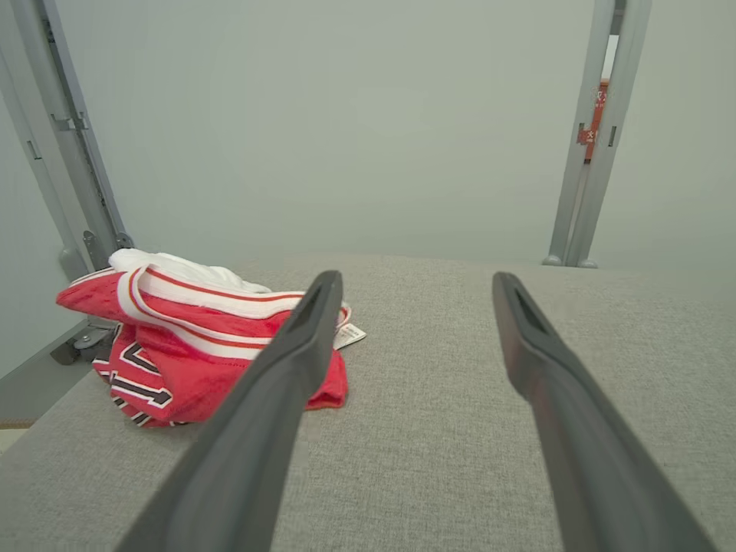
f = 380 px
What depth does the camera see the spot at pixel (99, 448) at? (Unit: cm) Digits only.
26.5

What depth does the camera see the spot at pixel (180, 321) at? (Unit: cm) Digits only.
27.1

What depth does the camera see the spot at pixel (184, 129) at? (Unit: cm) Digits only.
76.5

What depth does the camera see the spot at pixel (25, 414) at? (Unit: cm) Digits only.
73.8

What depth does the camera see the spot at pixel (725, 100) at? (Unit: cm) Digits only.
52.1

